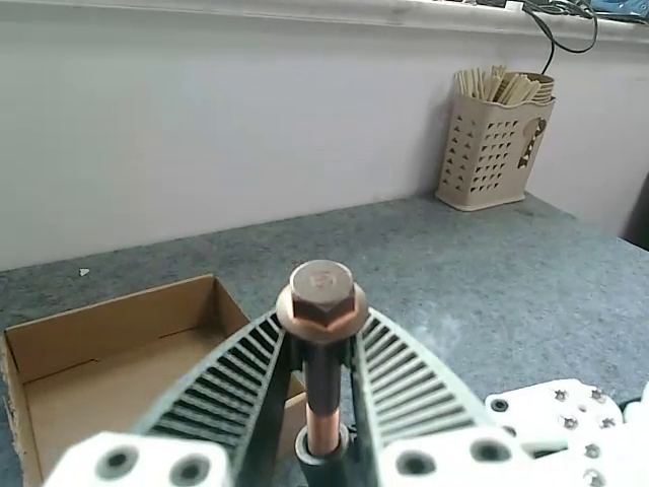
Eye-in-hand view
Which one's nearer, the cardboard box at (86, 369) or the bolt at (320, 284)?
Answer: That's the bolt.
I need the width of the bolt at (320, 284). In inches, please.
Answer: Around 0.6 in across.
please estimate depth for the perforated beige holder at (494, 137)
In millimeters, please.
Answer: 646 mm from the camera.
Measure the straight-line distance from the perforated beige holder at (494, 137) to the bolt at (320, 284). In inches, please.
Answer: Estimated: 23.9 in.
